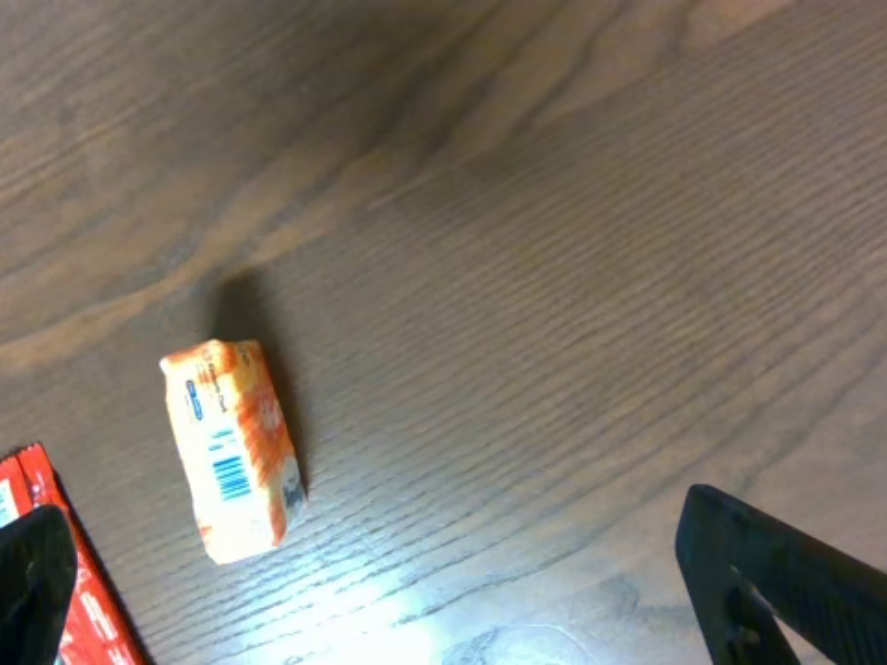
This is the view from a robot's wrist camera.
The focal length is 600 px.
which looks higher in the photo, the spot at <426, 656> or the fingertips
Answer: The fingertips.
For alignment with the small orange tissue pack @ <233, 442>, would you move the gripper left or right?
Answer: Left.
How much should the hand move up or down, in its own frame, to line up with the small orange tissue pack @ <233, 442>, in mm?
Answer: Down: 48 millimeters.
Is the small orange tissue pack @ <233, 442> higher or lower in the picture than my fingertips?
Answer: Higher.
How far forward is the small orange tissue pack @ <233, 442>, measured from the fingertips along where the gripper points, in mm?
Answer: 97 millimeters.
